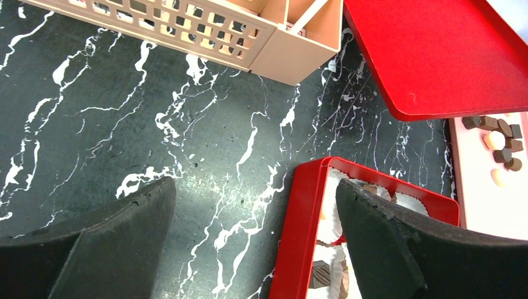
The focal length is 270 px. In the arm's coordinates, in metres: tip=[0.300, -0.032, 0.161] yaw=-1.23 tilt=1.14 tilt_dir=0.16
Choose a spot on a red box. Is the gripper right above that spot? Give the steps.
Red box: at (290, 281)
Going straight down, the gripper lands at: (205, 198)
Error right in the image ~ 0.080 m
Error up in the image ~ -0.080 m
Image right, in the arm's axes = (cos(yaw), sin(yaw)) = (cos(-1.23), sin(-1.23)) = (0.334, -0.942)
Image up, in the arm's axes = (-sin(yaw), cos(yaw)) = (0.942, 0.334)
Move = error right * image right + error up * image up = 0.080 * (0.334, -0.942) + (-0.080) * (0.942, 0.334) = (-0.049, -0.102) m
New position = tip + move = (0.300, -0.032) + (-0.049, -0.102) = (0.251, -0.134) m
Distance to move = sqrt((-0.049)**2 + (-0.102)**2) = 0.113 m
Lined up (within 0.02 m)? 0.113 >= 0.02, so no
